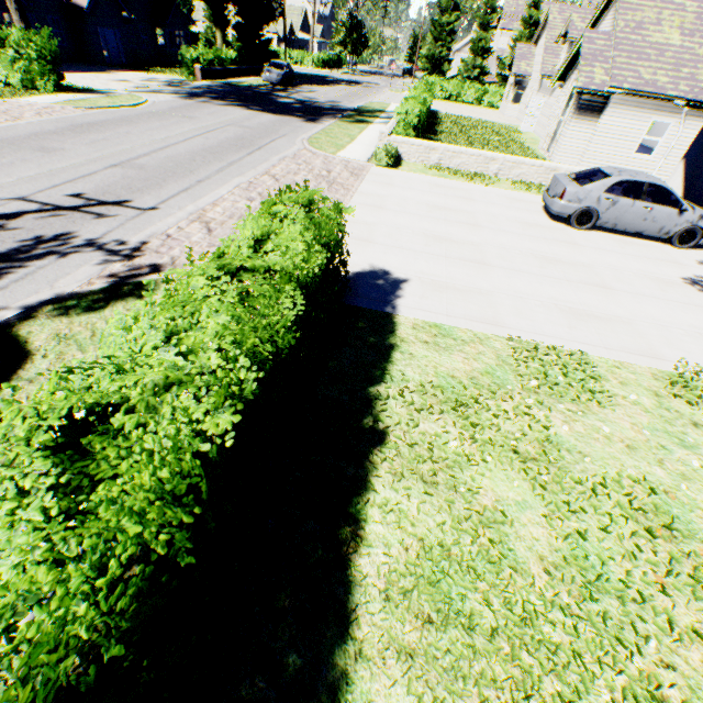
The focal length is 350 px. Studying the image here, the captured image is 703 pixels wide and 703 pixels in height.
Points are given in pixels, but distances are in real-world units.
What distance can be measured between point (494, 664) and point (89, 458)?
10.9 feet

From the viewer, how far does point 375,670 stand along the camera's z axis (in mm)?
2658

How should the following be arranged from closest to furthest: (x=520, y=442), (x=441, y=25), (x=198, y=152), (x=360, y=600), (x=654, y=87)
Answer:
1. (x=360, y=600)
2. (x=520, y=442)
3. (x=198, y=152)
4. (x=654, y=87)
5. (x=441, y=25)

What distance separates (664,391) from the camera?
5.54 m

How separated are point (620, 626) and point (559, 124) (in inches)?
1023

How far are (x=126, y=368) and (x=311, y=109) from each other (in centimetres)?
2656

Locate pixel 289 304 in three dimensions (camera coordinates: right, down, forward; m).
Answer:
(-0.59, -0.45, 3.36)

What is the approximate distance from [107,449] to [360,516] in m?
2.39

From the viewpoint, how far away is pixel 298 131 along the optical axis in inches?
688

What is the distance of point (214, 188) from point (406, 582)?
10.5 metres

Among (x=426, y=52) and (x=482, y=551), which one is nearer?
(x=482, y=551)

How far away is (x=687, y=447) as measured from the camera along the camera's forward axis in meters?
4.71

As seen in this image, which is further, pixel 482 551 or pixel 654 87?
pixel 654 87

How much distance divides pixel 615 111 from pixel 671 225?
10.5m

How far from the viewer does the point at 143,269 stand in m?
6.34

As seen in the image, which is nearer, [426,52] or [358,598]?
[358,598]

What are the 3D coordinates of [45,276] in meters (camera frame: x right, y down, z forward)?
(-5.13, -1.26, 5.89)

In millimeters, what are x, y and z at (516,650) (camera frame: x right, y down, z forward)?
(1308, 2368, 2781)

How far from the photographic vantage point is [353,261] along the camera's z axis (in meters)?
7.58

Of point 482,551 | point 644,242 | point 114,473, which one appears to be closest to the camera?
point 114,473

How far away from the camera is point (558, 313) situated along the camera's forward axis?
695cm

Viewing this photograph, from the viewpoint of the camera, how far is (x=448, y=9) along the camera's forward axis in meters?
47.0

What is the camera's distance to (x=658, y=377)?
19.0ft
